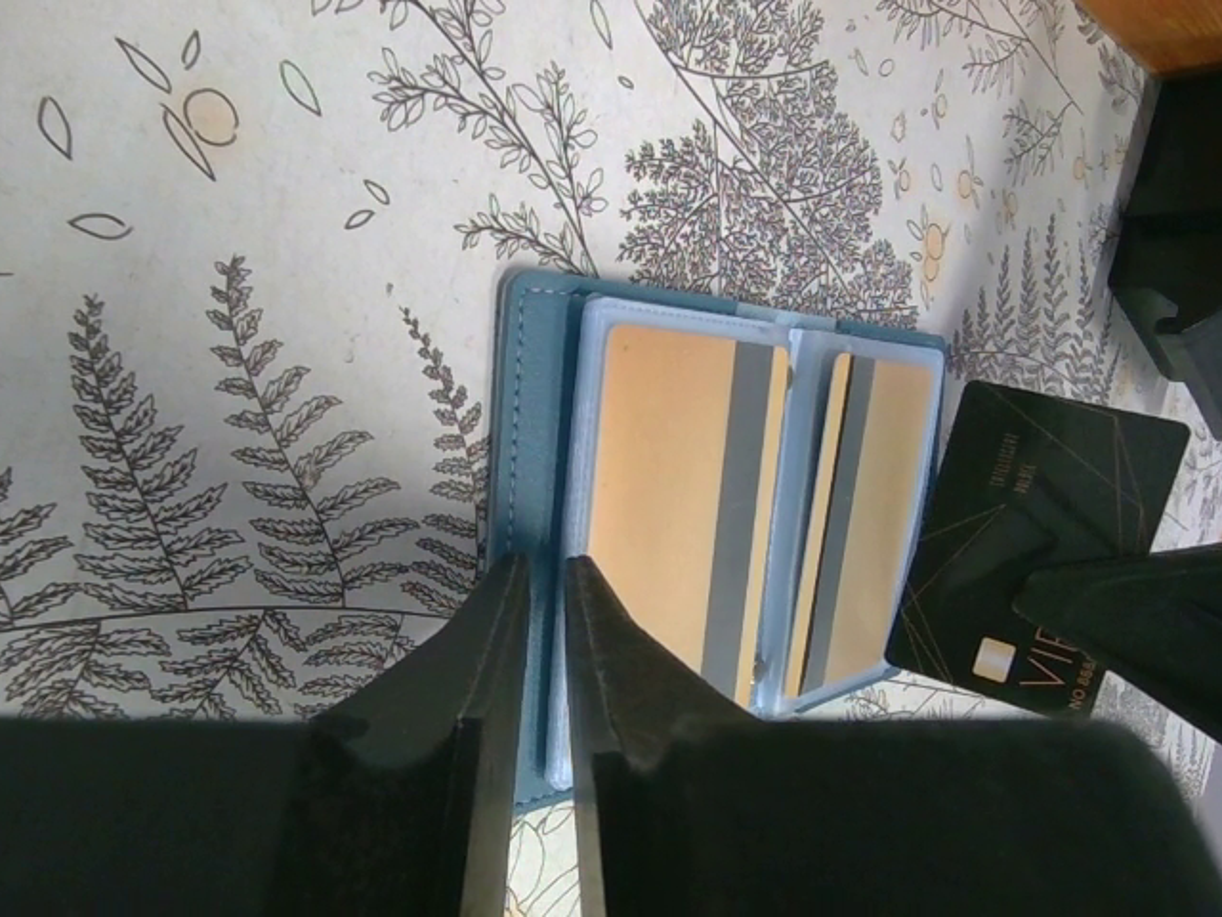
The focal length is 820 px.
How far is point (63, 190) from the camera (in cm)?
10.2
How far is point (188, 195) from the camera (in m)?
0.111
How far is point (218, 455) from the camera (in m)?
0.118
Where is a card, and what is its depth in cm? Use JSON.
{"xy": [1058, 469], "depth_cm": 21.8}
